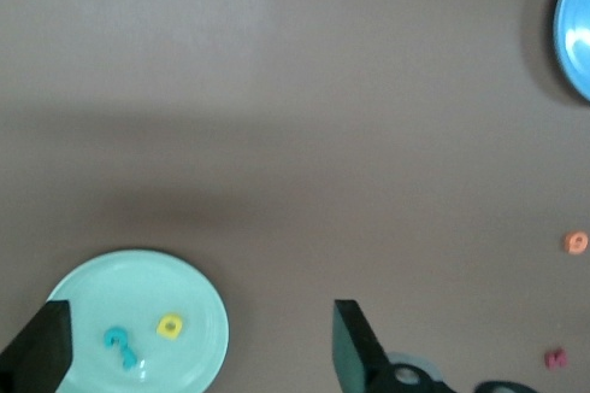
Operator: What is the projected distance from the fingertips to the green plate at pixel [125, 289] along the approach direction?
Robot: ~12.9 inches
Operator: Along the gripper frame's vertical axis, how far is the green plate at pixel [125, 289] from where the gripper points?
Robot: down: 5.3 inches
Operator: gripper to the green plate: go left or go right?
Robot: left
